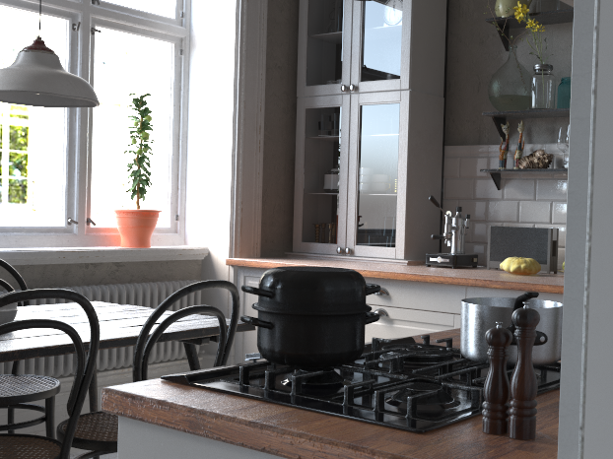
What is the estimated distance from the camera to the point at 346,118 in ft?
16.0

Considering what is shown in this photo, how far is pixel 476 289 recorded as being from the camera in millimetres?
3793

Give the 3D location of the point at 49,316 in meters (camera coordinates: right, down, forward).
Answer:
(-0.89, 0.31, 3.16)

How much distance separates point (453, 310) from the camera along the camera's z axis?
3.87m

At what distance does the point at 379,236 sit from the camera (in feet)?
15.5

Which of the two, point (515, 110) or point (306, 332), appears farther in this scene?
point (515, 110)

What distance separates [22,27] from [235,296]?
6395 mm

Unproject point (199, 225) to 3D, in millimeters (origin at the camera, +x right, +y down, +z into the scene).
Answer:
(-595, -25, 5004)

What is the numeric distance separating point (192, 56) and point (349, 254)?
1.44 meters

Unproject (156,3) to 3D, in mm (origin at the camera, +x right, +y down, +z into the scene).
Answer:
(-1561, -2372, 9385)

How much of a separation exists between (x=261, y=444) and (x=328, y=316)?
0.85 feet

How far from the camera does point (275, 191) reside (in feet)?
16.7

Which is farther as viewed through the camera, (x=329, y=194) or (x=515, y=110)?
(x=329, y=194)

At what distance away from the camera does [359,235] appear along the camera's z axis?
4819mm

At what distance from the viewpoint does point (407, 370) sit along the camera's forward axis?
58.8 inches

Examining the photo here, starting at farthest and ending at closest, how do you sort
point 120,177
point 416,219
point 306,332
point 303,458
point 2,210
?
point 120,177, point 2,210, point 416,219, point 306,332, point 303,458

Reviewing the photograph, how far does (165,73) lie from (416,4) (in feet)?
17.5

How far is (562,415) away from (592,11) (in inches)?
15.7

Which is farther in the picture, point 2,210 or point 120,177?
point 120,177

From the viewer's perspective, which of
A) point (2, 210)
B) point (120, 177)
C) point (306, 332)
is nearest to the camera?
point (306, 332)

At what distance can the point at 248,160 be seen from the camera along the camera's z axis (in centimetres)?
489

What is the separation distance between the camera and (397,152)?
465 cm

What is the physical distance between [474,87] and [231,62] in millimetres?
1344
